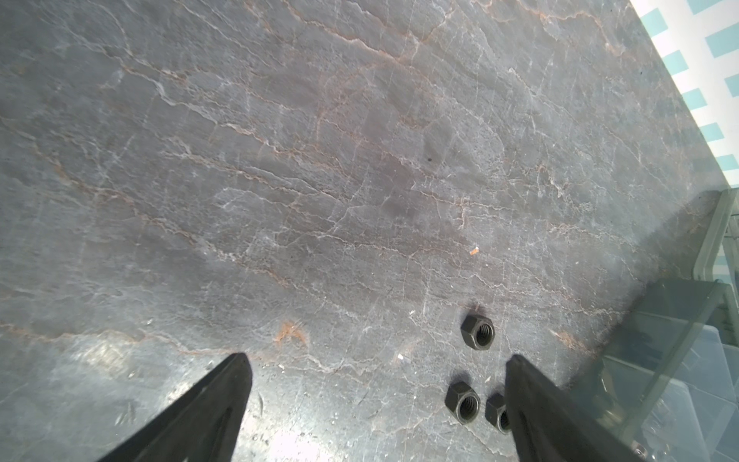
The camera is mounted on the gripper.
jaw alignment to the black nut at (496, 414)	right 90 millimetres; down 113 millimetres
